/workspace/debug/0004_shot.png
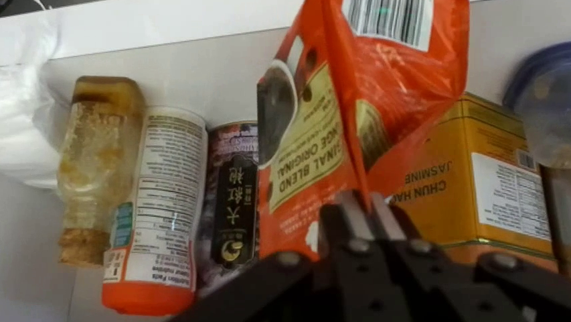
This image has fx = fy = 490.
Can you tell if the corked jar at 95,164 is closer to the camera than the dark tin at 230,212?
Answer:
yes
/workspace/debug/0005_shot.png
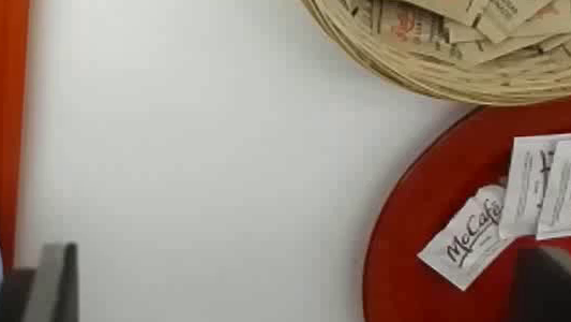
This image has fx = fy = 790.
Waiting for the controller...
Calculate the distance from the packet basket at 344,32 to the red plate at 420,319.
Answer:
around 20.2 centimeters
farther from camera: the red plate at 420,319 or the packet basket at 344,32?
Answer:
the red plate
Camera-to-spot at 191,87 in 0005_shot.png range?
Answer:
around 47.0 centimeters
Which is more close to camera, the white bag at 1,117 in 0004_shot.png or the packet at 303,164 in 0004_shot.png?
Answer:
the packet
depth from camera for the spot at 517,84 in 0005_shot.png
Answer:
around 41.8 centimeters
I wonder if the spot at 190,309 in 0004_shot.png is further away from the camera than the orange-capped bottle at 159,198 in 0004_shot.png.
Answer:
no
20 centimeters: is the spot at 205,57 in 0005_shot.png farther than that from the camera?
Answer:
yes
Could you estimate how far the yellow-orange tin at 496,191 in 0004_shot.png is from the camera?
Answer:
around 31.1 centimeters
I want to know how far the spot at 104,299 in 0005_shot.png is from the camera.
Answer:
around 51.1 centimeters
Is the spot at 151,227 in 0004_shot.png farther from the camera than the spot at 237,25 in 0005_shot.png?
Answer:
no
